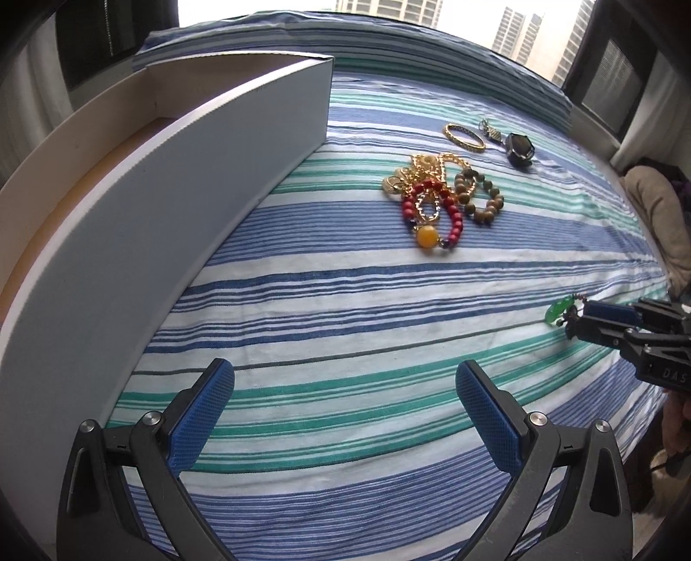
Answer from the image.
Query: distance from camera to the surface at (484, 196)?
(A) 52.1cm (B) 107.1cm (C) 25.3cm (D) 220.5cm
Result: (C)
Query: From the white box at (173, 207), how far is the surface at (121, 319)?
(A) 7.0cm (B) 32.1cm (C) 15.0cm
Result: (A)
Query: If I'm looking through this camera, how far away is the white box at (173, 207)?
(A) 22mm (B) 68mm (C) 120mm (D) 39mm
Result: (C)
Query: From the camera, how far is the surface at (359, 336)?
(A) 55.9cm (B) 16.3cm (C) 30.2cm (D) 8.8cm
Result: (B)
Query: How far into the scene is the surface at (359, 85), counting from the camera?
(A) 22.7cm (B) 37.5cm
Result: (B)
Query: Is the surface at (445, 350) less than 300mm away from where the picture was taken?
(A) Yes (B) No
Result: (A)
